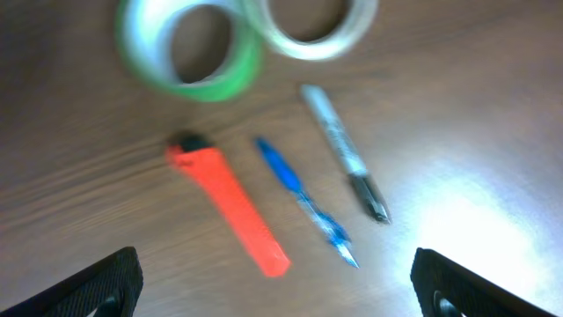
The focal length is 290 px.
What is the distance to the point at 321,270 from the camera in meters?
0.263

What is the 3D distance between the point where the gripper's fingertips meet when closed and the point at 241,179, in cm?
16.6

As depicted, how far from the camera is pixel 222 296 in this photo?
0.267 metres

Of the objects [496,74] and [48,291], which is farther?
[496,74]

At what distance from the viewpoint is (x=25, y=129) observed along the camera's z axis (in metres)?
0.257

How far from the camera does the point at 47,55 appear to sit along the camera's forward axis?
251 mm

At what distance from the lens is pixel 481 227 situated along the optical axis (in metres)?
0.257

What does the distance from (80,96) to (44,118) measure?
0.130ft

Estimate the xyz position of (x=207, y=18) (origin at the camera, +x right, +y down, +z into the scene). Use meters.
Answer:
(-0.062, -0.121, 0.245)

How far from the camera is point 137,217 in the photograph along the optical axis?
0.262m

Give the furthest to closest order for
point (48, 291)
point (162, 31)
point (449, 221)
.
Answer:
point (449, 221), point (162, 31), point (48, 291)

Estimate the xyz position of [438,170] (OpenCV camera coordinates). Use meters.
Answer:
(0.142, 0.011, 0.253)

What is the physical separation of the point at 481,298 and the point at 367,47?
22.2 centimetres

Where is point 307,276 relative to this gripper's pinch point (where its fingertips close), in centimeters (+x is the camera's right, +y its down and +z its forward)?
(2.7, 7.5, 16.9)

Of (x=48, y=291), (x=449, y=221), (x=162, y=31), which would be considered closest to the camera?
(x=48, y=291)

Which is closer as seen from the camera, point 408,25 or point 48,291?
point 48,291

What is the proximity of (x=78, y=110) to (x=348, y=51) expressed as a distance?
0.246 metres

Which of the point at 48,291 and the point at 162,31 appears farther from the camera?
the point at 162,31

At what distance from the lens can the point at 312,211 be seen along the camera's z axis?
0.843 feet

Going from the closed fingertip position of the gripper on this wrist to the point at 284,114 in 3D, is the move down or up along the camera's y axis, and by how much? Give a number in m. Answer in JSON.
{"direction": "up", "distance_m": 0.073}

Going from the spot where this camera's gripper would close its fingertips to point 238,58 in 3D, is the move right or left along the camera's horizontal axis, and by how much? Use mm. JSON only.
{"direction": "left", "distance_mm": 28}

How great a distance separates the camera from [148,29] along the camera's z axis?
21.3 cm

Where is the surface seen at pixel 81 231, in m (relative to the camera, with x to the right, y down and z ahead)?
(-0.185, 0.068, 0.265)

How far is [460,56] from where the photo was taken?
9.61 inches

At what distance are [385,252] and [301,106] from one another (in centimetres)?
15.4

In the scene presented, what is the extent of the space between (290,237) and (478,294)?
0.203 metres

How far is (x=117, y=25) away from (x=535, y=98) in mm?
370
